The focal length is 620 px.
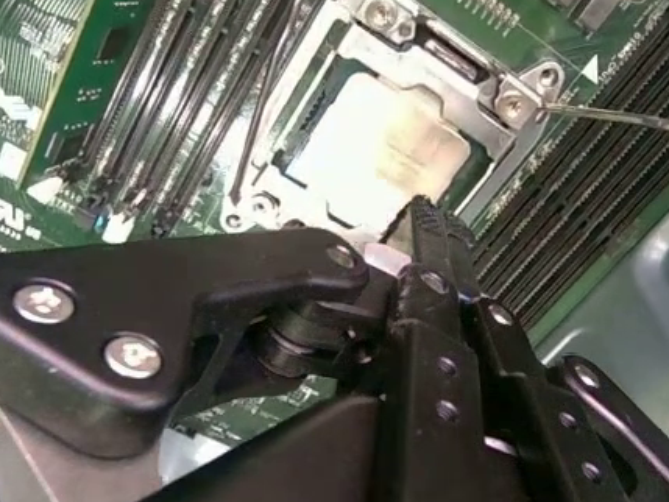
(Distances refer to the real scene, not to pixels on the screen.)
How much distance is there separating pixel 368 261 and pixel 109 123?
0.347 ft

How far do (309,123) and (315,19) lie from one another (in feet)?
0.096

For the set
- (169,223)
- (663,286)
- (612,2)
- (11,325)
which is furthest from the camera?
(169,223)

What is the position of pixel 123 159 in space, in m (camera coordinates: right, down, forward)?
(-0.065, -0.028, 0.199)

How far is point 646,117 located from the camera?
17.7 cm

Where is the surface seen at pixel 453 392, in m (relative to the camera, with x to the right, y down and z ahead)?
(0.017, 0.020, 0.085)

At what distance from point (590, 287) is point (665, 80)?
0.073 metres

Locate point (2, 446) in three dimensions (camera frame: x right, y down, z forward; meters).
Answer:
(-0.036, 0.021, 0.069)

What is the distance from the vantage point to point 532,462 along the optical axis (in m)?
0.084

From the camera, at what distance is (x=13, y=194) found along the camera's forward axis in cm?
21.2

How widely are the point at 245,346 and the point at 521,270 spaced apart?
12.9cm

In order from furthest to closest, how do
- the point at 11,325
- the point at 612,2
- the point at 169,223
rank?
1. the point at 169,223
2. the point at 612,2
3. the point at 11,325

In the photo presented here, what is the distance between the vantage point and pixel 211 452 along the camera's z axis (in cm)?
28.1

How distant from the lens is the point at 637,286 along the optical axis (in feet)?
0.647

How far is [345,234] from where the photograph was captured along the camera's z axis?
203 millimetres

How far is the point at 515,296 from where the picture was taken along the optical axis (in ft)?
0.706

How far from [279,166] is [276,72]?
1.09 inches

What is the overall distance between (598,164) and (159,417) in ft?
0.539

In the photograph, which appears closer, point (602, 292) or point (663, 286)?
point (663, 286)

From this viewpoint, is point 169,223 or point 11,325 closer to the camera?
point 11,325

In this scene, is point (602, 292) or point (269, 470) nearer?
point (269, 470)

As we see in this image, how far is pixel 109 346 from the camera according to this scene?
7.0cm

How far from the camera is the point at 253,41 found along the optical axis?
0.181 m
